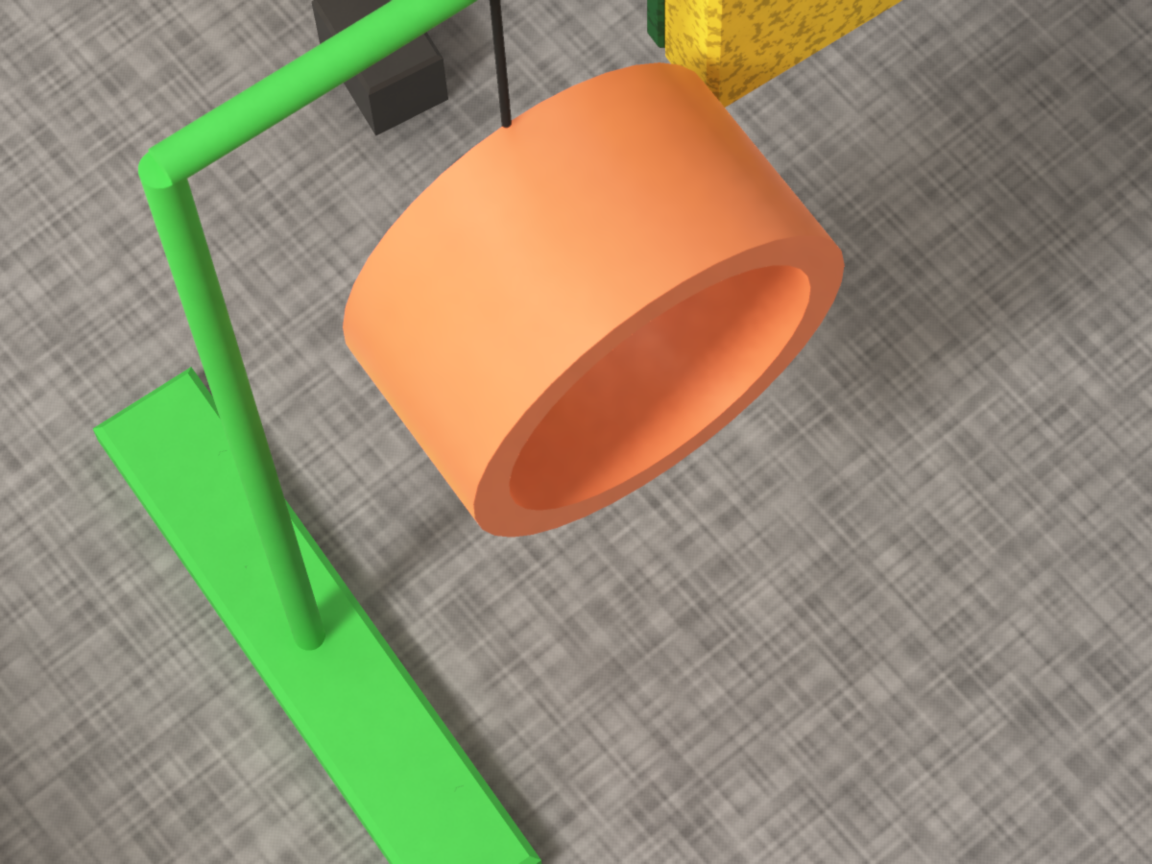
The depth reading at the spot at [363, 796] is 30.4 in.
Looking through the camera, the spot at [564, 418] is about 27.1 in away.
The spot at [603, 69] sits 33.9 in from the camera.
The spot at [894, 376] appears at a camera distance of 32.4 in.
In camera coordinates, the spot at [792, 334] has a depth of 26.5 in.
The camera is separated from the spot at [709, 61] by 26.0 in.
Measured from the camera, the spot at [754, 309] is 26.7 in away.
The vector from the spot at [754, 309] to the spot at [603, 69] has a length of 7.8 in.
